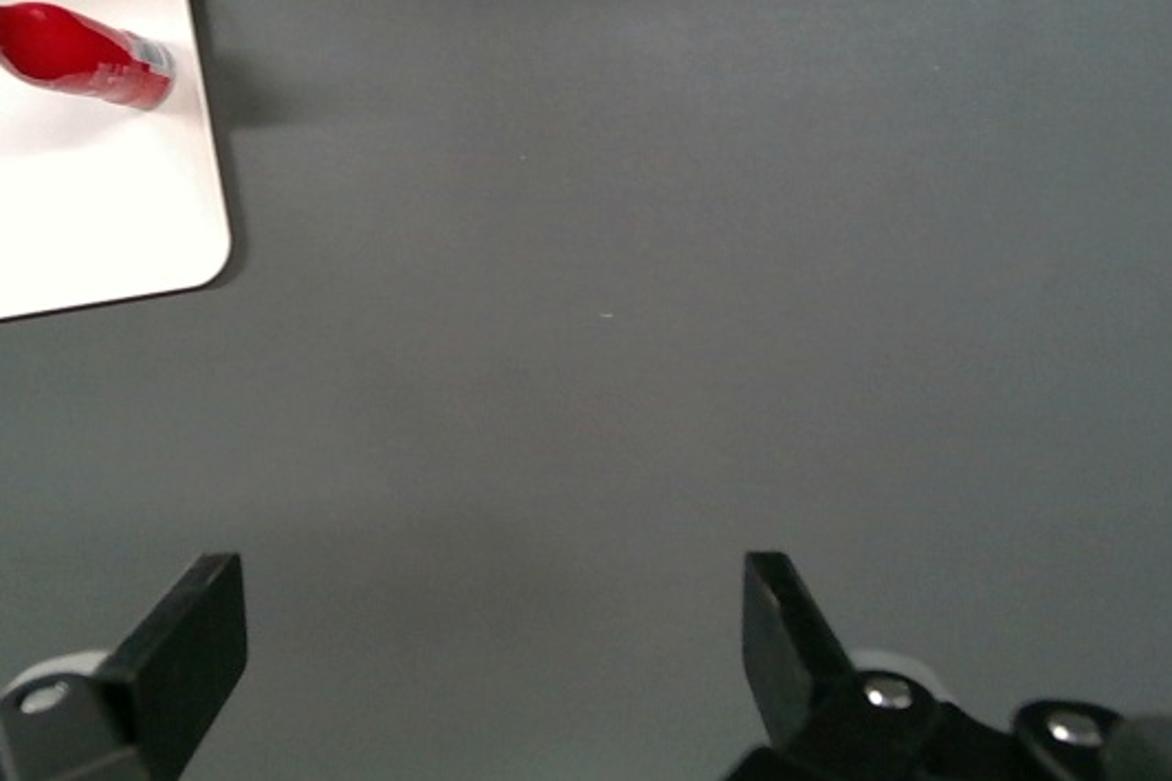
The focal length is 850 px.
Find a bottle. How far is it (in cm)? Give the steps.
Position in the image: (56, 49)
Edges: (34, 84), (60, 7)
Apparent size = sqrt((60 - 34)^2 + (84 - 7)^2) = 81 px
True size ≈ 4.9 cm
Depth = focal length * true size / apparent size = 850 * 4.9 / 81 = 51.4 cm
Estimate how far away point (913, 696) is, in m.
0.093
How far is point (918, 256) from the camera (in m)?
0.583
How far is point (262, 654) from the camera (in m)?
0.643
